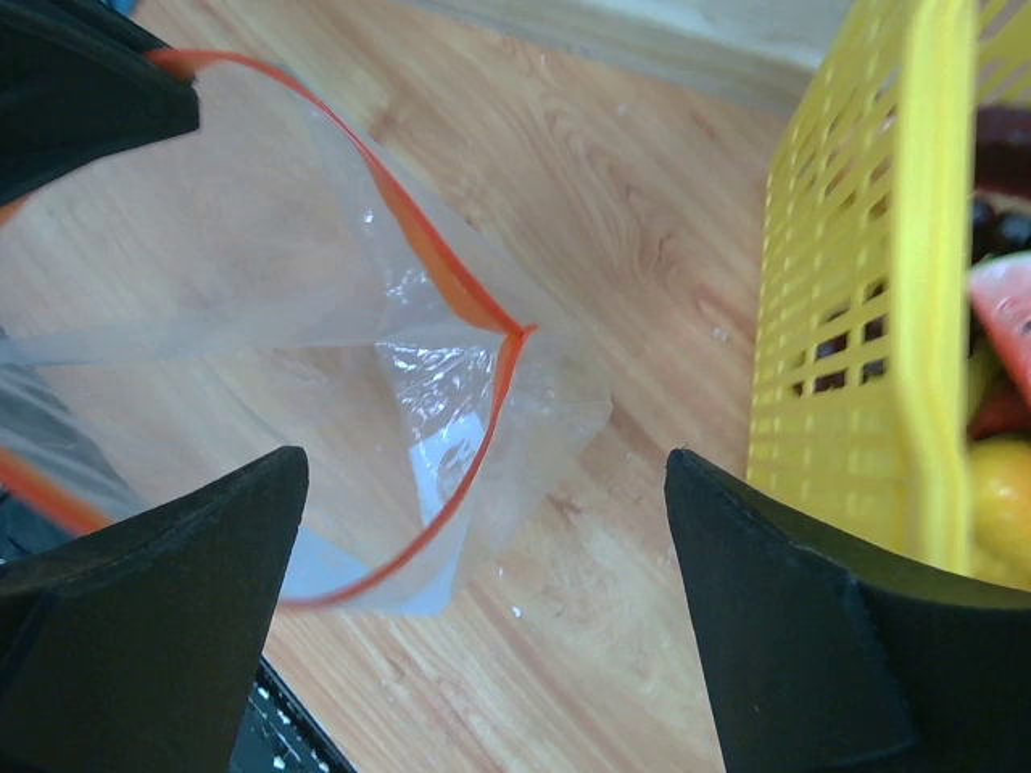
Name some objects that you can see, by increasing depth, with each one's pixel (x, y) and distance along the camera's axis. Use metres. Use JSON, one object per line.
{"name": "yellow plastic basket", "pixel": [859, 396], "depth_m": 0.225}
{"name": "red toy fruit", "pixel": [999, 290], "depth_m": 0.316}
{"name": "yellow toy fruit", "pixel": [999, 467], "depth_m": 0.342}
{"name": "red toy fruit", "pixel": [1002, 409], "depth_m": 0.354}
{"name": "yellow toy fruit", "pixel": [983, 364], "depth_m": 0.373}

